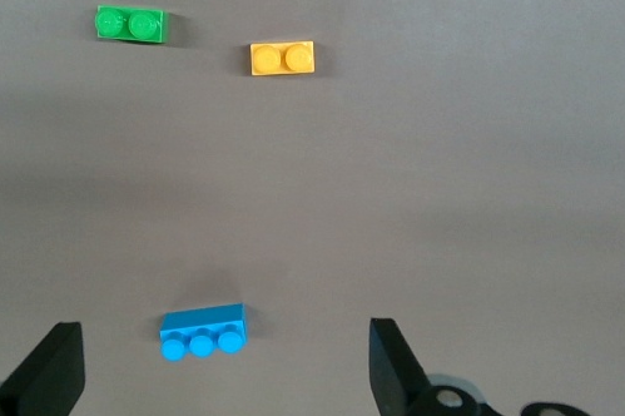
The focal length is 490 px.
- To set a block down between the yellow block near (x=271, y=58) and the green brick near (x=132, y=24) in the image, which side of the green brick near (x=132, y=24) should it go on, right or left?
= right
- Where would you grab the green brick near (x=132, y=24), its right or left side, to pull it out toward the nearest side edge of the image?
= left
